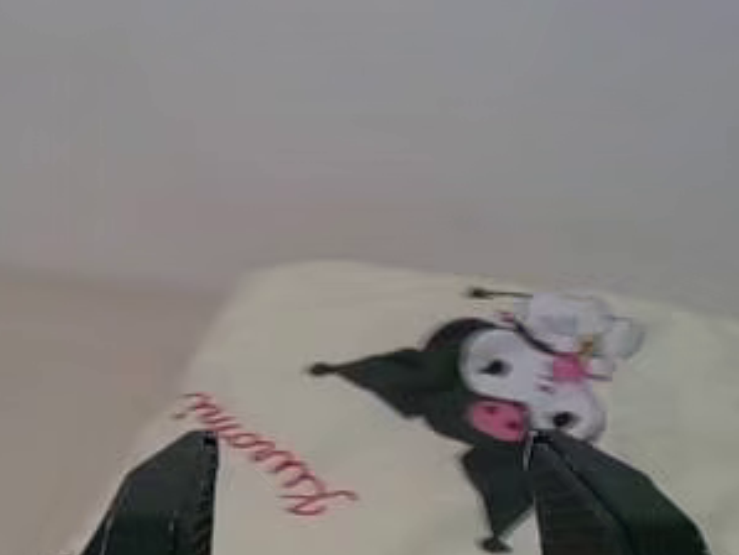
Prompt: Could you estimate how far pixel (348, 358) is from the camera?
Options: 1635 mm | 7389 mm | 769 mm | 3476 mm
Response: 769 mm

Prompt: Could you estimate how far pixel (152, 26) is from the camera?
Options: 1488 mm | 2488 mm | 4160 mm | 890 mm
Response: 890 mm

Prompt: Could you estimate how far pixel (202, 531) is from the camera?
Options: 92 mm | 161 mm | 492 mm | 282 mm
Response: 92 mm

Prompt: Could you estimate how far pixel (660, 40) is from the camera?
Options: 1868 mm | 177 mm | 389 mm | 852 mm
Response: 852 mm

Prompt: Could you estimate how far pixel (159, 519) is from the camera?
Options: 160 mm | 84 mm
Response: 84 mm

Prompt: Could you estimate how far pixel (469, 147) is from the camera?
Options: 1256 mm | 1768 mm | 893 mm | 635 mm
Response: 893 mm

